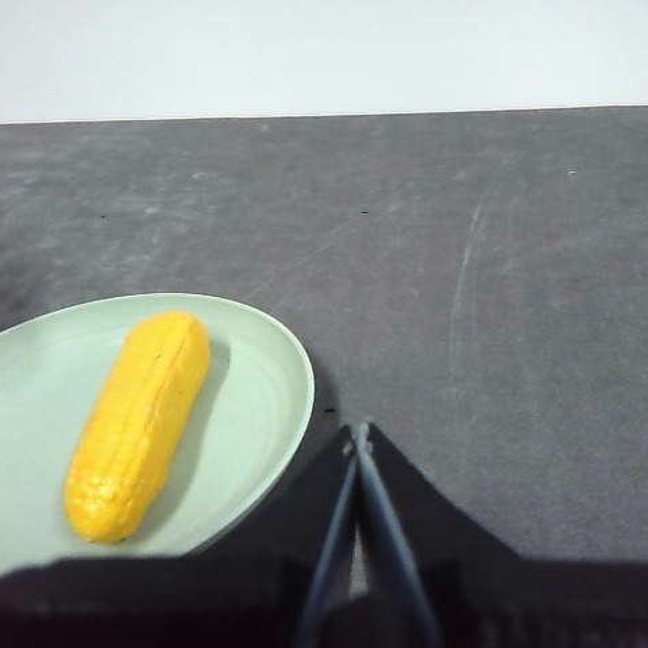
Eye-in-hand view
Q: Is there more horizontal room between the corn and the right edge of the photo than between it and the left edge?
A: yes
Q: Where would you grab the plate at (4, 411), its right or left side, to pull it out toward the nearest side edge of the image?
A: left
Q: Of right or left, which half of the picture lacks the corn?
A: right
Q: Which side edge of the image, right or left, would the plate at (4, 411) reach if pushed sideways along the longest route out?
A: right
